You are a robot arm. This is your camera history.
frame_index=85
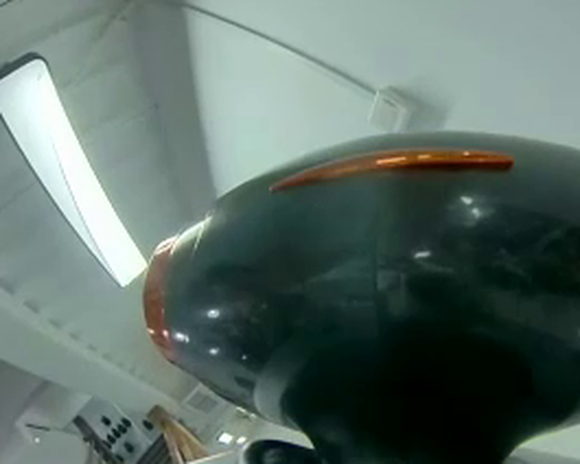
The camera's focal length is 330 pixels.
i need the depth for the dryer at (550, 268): As far as I can tell, the dryer at (550, 268) is 5.0 cm from the camera.
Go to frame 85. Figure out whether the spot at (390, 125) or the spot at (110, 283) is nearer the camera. Looking at the spot at (110, 283) and the spot at (390, 125), the camera sits closer to the spot at (390, 125).
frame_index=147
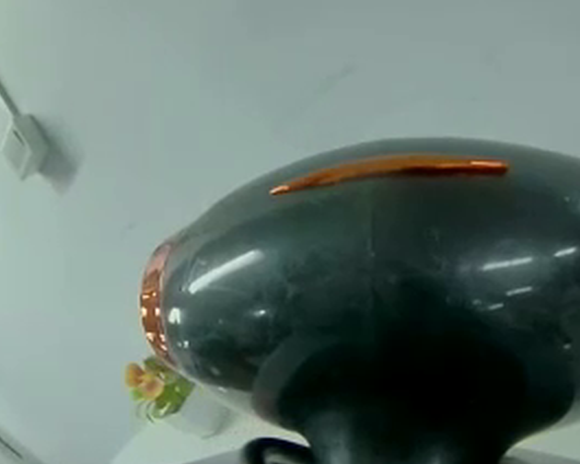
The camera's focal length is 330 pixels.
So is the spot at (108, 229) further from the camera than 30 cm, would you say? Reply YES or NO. YES
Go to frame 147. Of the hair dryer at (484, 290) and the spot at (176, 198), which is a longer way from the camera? Of the hair dryer at (484, 290) and the spot at (176, 198), the one sitting further away is the spot at (176, 198).
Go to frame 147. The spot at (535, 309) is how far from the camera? The distance from the camera to the spot at (535, 309) is 5.2 cm.
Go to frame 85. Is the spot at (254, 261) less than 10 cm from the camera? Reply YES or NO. YES
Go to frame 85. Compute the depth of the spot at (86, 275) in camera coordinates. The depth of the spot at (86, 275) is 191.6 cm.
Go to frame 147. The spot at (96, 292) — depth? The estimated depth of the spot at (96, 292) from the camera is 73.3 cm.
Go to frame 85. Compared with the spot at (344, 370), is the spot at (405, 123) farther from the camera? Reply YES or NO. YES
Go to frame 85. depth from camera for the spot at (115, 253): The spot at (115, 253) has a depth from the camera of 153.3 cm.
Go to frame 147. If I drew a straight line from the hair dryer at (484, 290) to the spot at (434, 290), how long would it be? distance from the hair dryer at (484, 290) to the spot at (434, 290) is roughly 1.0 cm
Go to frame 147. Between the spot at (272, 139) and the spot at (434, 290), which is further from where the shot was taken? As for the spot at (434, 290) and the spot at (272, 139), the farther away is the spot at (272, 139).
